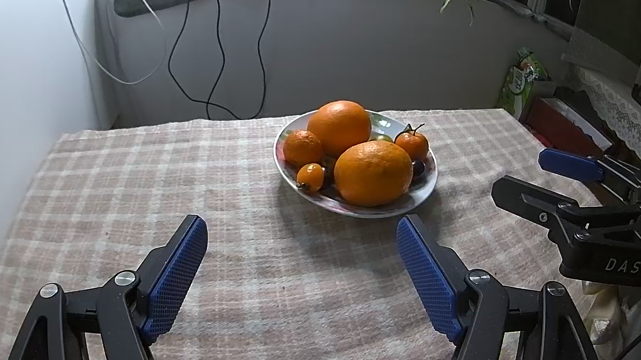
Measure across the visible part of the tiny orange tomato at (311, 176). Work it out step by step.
True size ≈ 2.8 cm
Edges: (303, 189), (320, 164)
Size in the image = sqrt((320 - 303)^2 + (189 - 164)^2) = 30 px
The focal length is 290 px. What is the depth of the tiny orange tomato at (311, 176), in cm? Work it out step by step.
Depth = focal length * true size / size in the image = 290 * 2.8 / 30 = 27.1 cm
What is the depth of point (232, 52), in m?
0.608
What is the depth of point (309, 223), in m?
0.271
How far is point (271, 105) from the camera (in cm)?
72.7
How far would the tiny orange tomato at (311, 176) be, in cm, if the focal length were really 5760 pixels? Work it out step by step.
Depth = focal length * true size / size in the image = 5760 * 2.8 / 30 = 537.6 cm
